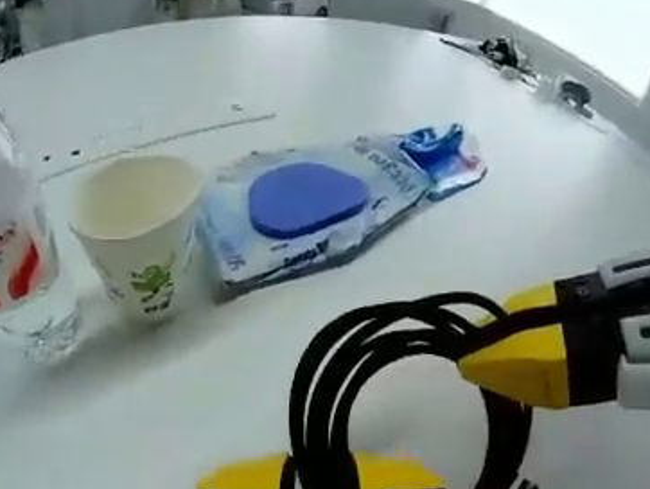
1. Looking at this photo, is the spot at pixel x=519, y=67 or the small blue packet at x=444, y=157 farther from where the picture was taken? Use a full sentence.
Ranking the spot at pixel x=519, y=67 and the small blue packet at x=444, y=157 by depth, the farther comes out as the spot at pixel x=519, y=67.
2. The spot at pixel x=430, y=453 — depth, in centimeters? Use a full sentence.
In this image, the depth of the spot at pixel x=430, y=453 is roughly 18 cm.
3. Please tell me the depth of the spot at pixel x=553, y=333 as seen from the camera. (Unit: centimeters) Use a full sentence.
The spot at pixel x=553, y=333 sits 11 cm from the camera.
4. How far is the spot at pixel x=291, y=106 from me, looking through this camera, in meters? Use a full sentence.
The spot at pixel x=291, y=106 has a depth from the camera of 0.46 m.
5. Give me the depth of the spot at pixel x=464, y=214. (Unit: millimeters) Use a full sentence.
In camera coordinates, the spot at pixel x=464, y=214 has a depth of 365 mm.
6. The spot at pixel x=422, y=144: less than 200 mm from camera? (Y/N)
N.
